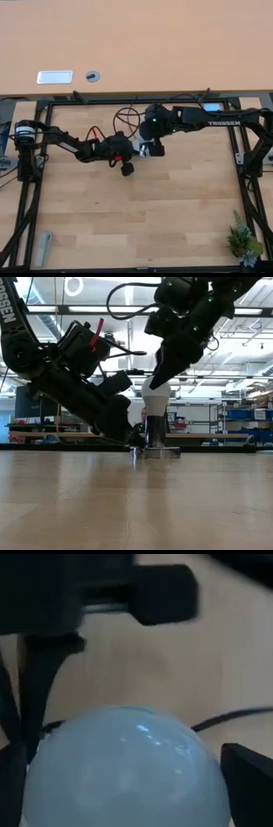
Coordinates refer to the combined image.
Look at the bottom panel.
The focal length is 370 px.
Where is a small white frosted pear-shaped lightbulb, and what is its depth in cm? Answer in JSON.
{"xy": [125, 792], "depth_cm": 9.3}
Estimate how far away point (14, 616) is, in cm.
12.1
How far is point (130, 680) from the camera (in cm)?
25.9
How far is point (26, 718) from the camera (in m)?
0.20
